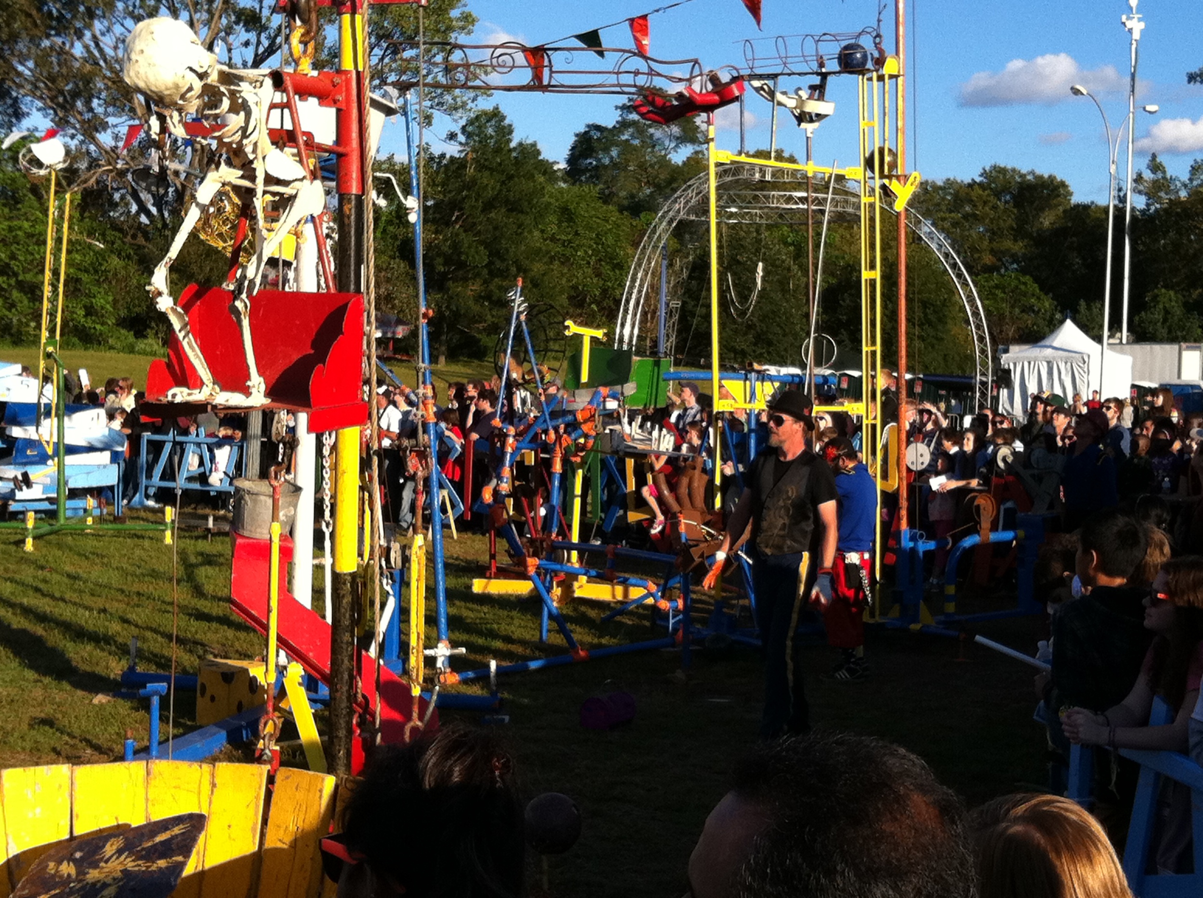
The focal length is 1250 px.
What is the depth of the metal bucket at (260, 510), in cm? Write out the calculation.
Edges: (233, 504), (297, 504)
Real size ≈ 26.8 cm
Size in pixels = 297 − 233 = 64 px
Distance = focal length × real size / size in pixels = 1250 × 26.8 / 64 = 523.4 cm
